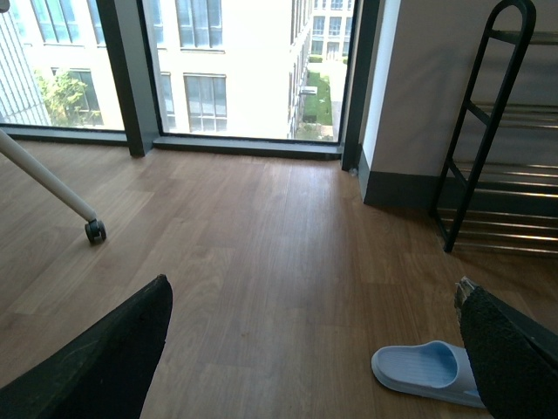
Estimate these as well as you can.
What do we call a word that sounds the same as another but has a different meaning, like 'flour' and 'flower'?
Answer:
Such a word is called a homophone.
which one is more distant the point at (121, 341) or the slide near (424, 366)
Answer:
The slide near (424, 366)
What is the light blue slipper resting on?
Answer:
The light blue slipper is resting on the wood-look floor.
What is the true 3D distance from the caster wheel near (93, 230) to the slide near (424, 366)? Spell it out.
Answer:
Eighty-two centimetres
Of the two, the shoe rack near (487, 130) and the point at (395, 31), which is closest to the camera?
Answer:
The shoe rack near (487, 130)
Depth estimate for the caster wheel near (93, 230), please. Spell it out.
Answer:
Ninety centimetres
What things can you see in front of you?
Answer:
A slipper, a metal rack, a wheeled leg, windows and a floor.
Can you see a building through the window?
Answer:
Yes, a pale building.
